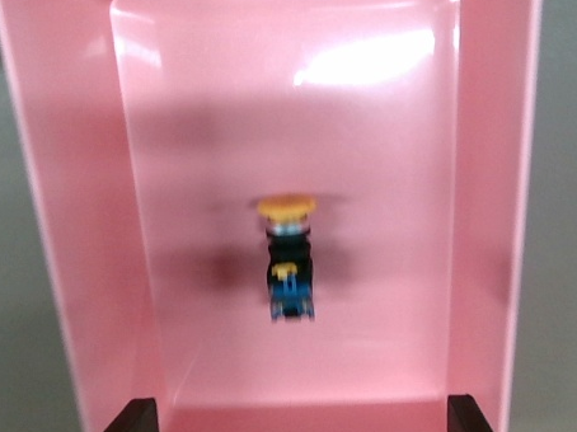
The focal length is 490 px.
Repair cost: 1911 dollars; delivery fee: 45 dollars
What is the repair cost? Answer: 1911 dollars
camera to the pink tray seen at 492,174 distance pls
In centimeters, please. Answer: 26.5cm
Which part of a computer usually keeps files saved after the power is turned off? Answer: The storage drive
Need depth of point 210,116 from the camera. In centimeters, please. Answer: 33.2cm
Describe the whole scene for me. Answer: The camera looks down into a pink container resting on a grey surface. A small, slightly blurry toy figure with a yellow-orange top and a dark and blue body is inside, and light reflects off the container's bottom. The dark tips of a gripper show at the lower edge of the view.
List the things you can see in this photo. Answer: There is a small toy figure in a pink container on a grey surface, with two dark gripper tips at the bottom edge.
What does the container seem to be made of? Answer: It seems to be made of shiny, smooth plastic.
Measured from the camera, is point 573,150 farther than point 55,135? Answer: Yep
